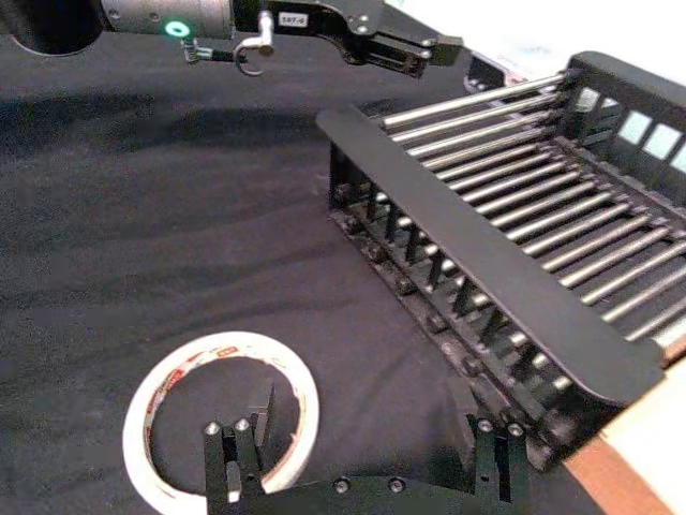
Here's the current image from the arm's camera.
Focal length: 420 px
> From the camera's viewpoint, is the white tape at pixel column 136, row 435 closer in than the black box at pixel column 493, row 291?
no
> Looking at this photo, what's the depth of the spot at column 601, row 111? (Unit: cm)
34.6
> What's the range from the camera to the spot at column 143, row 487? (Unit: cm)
18.3
